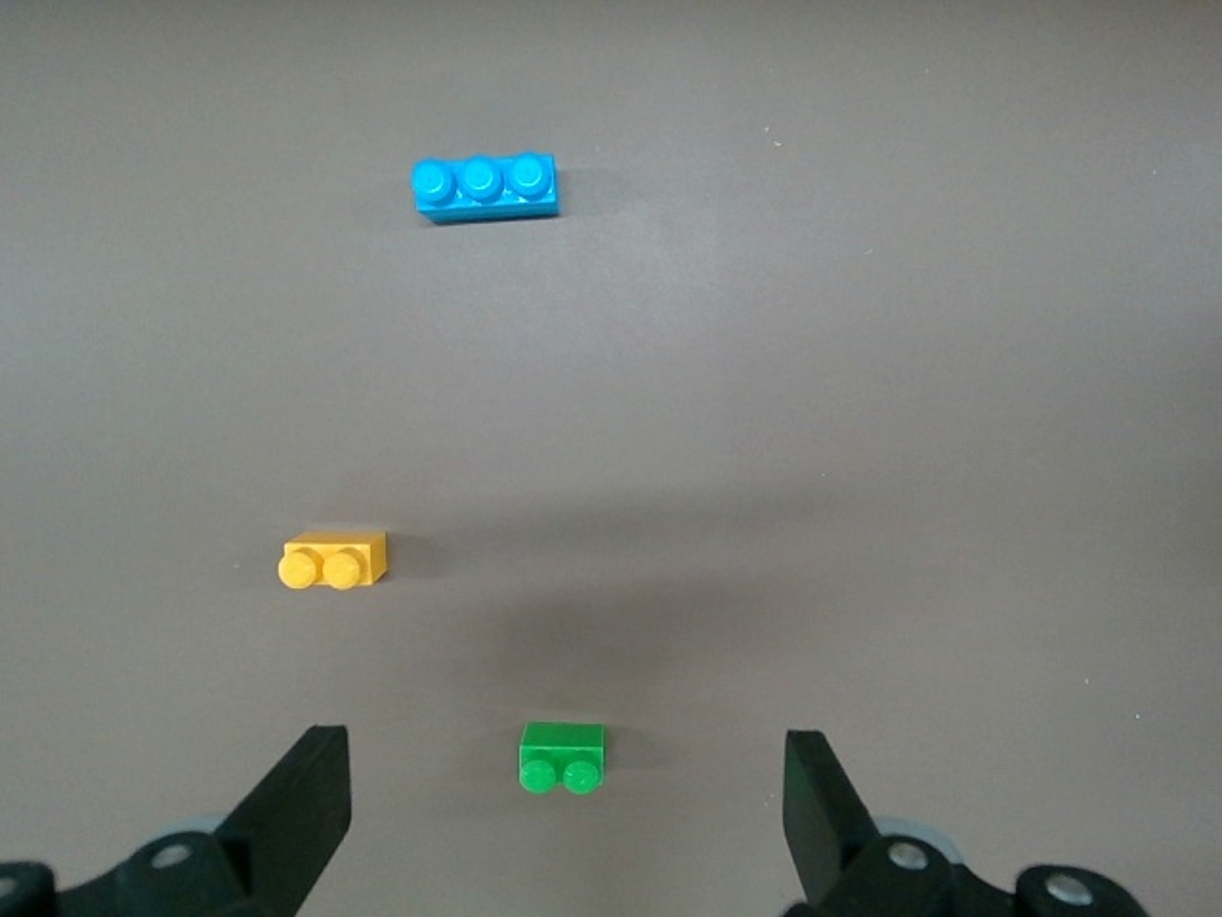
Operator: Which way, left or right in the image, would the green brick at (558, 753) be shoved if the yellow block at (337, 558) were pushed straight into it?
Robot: Right.
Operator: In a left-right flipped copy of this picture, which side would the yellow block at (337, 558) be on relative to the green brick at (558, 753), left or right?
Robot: Right.
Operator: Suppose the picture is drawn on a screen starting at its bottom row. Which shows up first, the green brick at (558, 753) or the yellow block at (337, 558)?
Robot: The green brick.
